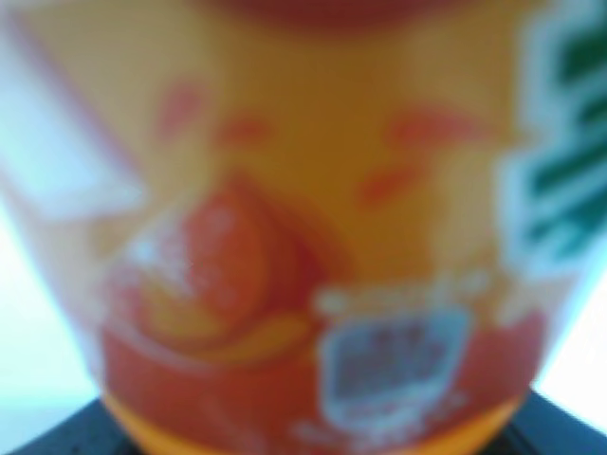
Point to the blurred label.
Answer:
(303, 238)

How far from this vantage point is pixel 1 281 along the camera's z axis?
18.1cm
